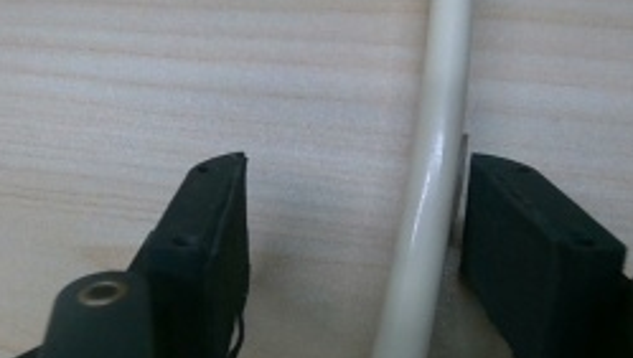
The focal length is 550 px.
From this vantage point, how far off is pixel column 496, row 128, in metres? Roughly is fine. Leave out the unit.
0.12

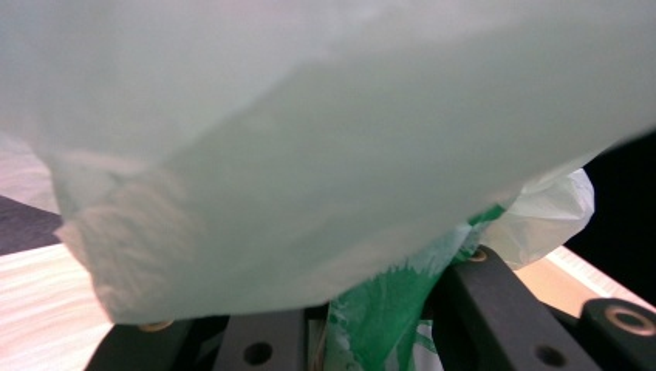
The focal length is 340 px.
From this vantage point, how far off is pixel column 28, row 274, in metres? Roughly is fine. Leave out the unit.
0.32

